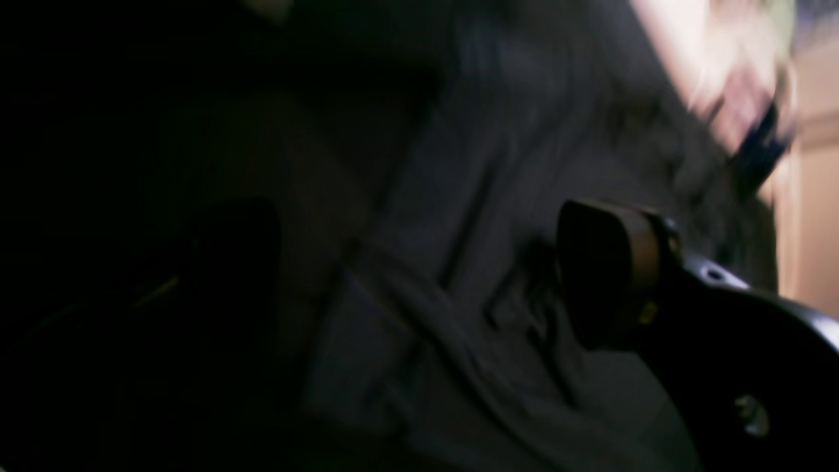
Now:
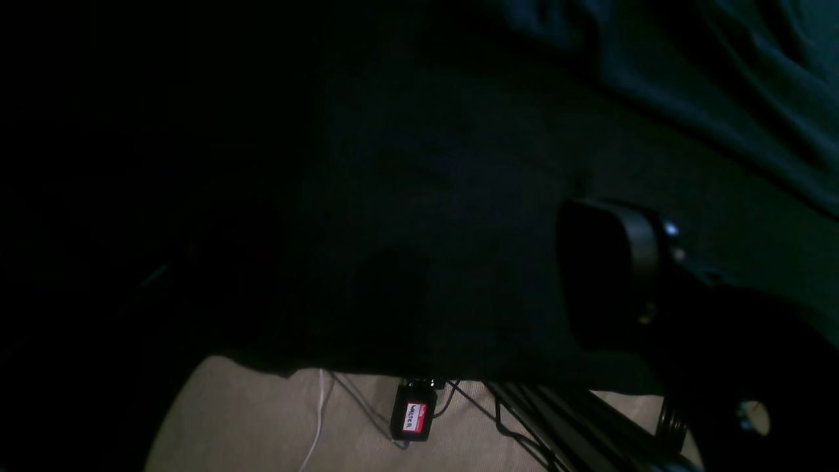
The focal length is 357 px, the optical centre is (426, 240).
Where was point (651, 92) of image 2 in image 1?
[456, 446]
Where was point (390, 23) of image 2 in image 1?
[227, 418]
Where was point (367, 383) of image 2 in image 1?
out of view
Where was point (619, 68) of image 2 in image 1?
[430, 430]
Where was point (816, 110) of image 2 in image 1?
[590, 438]
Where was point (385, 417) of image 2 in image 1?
out of view
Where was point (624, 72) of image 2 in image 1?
[435, 433]
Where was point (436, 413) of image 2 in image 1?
out of view
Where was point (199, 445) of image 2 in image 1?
out of view
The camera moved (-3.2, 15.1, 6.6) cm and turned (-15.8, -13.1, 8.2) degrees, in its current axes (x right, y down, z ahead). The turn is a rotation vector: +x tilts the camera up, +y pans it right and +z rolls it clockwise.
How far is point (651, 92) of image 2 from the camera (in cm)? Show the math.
Same point in image 1: (456, 446)
Lens distortion: small
Corrected for the turn = (456, 446) rotated by (15.8, 13.1, -8.2) degrees = (555, 326)
Disparity in y = 326 − 92 = 234 px
Pixels from centre = 326 − 240 = 86 px
Depth = (focal length × move down − pixels from centre × move ahead) / disparity = (357 × 15.1 − 86 × 6.6) / 234 = (5390.7 − 567.6) / 234 = 4823.1 / 234 = 20.6 cm
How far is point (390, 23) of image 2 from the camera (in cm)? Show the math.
Same point in image 1: (227, 418)
Lens distortion: small
Corrected for the turn = (227, 418) rotated by (15.8, 13.1, -8.2) degrees = (352, 315)
Disparity in y = 315 − 23 = 292 px
Pixels from centre = 315 − 240 = 75 px
Depth = (focal length × move down − pixels from centre × move ahead) / disparity = (357 × 15.1 − 75 × 6.6) / 292 = (5390.7 − 495) / 292 = 4895.7 / 292 = 16.8 cm
